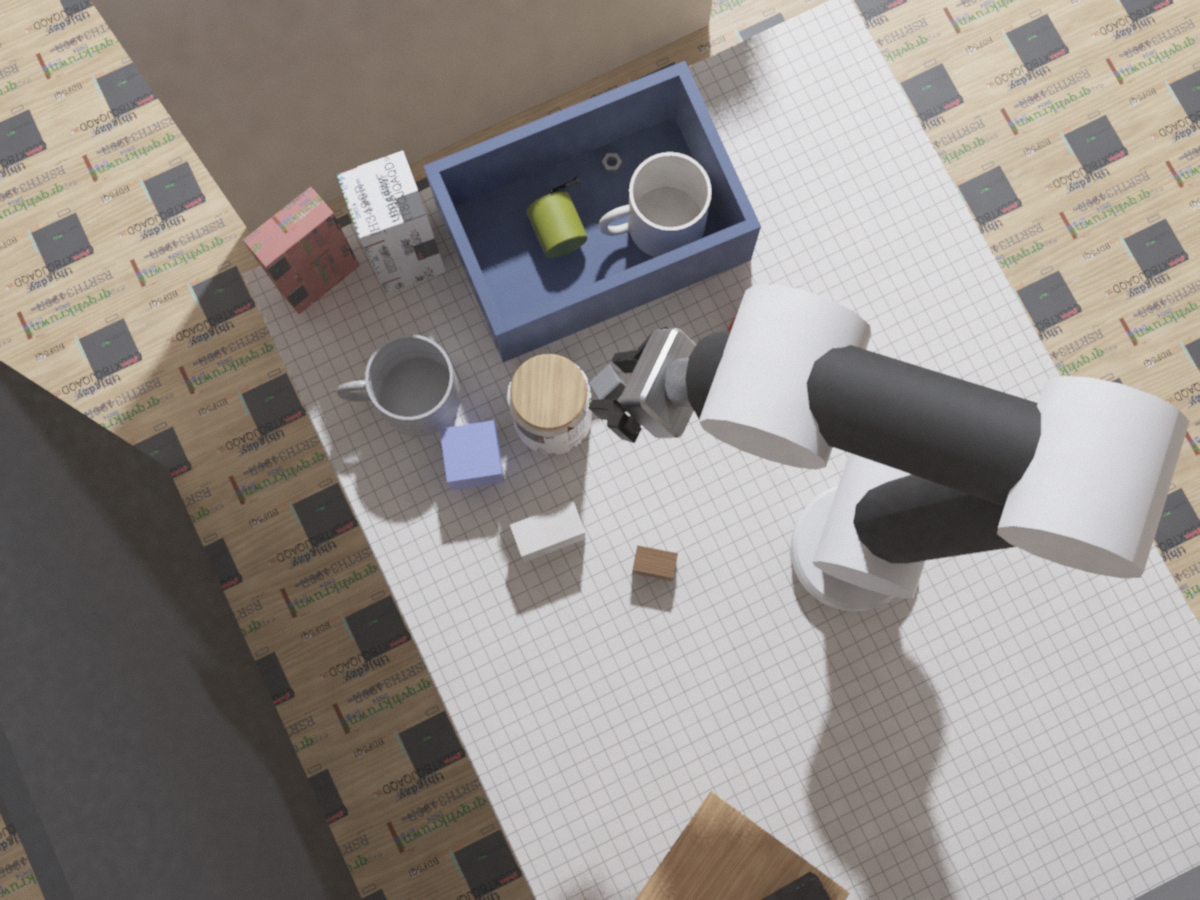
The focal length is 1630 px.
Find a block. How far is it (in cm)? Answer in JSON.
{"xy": [654, 563], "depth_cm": 173.1}
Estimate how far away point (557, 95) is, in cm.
253.9
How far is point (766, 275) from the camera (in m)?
1.821
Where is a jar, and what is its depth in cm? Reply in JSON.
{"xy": [550, 404], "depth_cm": 166.1}
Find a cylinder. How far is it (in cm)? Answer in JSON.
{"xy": [556, 224], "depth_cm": 177.6}
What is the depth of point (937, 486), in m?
1.333
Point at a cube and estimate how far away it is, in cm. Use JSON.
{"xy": [472, 455], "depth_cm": 172.6}
